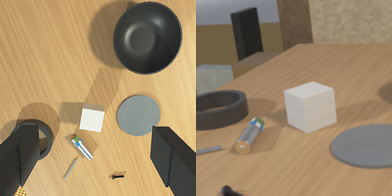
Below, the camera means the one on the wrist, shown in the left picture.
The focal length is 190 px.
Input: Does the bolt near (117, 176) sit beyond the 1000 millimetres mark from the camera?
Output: no
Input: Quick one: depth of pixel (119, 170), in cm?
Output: Its depth is about 47.4 centimetres.
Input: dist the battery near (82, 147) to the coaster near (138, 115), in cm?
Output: About 14.8 centimetres.
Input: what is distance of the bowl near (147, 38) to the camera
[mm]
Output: Its depth is about 394 millimetres.
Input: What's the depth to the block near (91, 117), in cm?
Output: Maybe 39.1 centimetres.
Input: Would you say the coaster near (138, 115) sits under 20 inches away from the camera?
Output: yes
